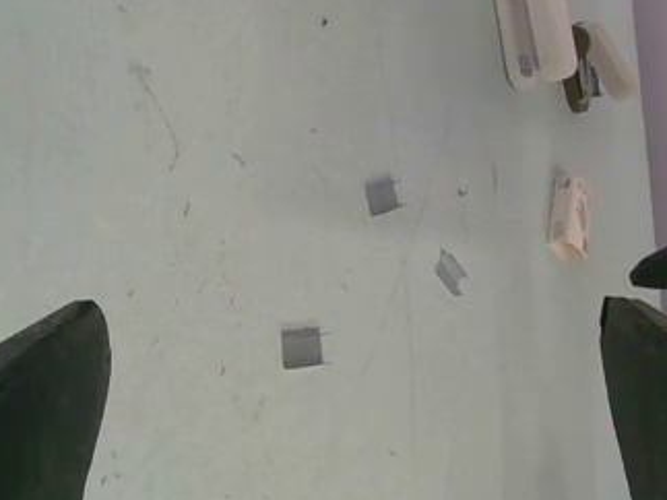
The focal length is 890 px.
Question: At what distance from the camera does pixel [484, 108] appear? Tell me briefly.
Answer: The depth of pixel [484, 108] is 54.4 centimeters.

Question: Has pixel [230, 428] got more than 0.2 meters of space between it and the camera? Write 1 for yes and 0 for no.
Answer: 1

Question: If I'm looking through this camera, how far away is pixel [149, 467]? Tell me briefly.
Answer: Pixel [149, 467] appears at a camera distance of 31.0 centimeters.

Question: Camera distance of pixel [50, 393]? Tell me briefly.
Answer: Pixel [50, 393] appears at a camera distance of 12.4 centimeters.

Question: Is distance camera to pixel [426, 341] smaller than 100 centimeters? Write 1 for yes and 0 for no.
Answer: 1

